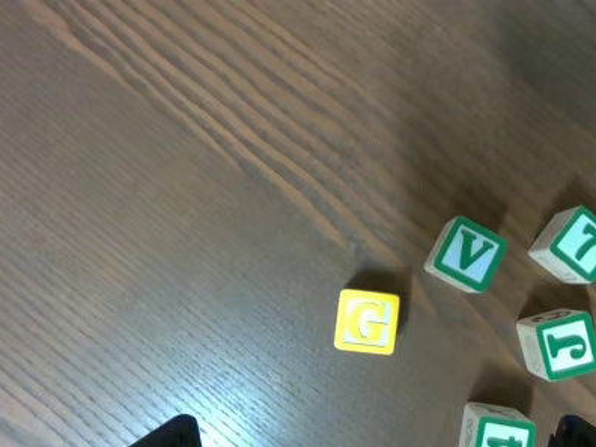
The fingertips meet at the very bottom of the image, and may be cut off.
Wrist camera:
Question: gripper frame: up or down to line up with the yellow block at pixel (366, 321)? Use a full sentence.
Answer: In the end effector's frame, pointing straight at the yellow block at pixel (366, 321) requires the gripper to move down.

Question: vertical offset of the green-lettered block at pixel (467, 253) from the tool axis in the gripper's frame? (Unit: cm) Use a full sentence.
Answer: For the arm to point straight at the green-lettered block at pixel (467, 253), its up/down shift in the gripper's own frame is 2.9 centimeters down.

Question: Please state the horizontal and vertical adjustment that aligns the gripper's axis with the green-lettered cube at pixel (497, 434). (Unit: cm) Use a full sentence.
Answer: To center the green-lettered cube at pixel (497, 434) on the tool axis, the gripper moves 6.4 centimeters right and 11.1 centimeters down.

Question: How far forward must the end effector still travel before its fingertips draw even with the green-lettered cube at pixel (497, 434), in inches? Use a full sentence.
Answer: Along the gripper's pointing direction, the green-lettered cube at pixel (497, 434) lies ahead of the fingertips by 4.6 inches.

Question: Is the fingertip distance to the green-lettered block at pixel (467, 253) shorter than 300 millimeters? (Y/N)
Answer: Y

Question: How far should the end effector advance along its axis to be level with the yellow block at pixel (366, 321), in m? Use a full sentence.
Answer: Ignoring sideways offset, the yellow block at pixel (366, 321) is ahead of the fingertips along the tool axis by 0.139 meters.

